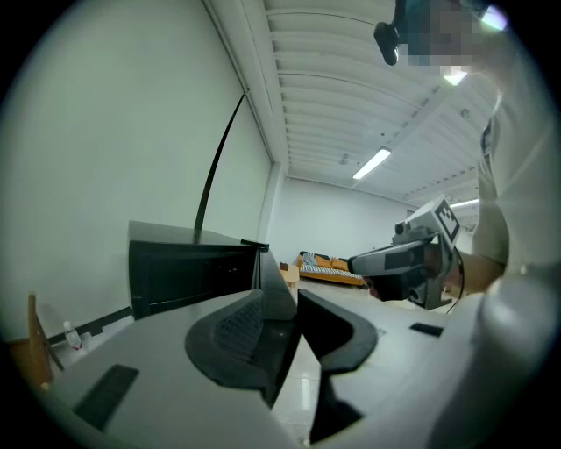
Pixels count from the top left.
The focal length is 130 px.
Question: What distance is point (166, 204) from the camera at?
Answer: Approximately 2.3 ft.

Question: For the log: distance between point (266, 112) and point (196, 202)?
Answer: Approximately 5.0 ft.

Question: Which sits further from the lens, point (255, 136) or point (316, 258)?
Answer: Point (316, 258).

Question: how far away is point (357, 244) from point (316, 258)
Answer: Approximately 4.5 ft.

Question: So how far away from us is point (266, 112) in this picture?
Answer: Approximately 4.9 ft.

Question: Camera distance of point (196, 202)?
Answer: Approximately 3.3 ft.

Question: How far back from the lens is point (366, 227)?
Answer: Approximately 12.1 ft.

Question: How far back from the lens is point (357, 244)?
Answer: Approximately 12.1 ft.

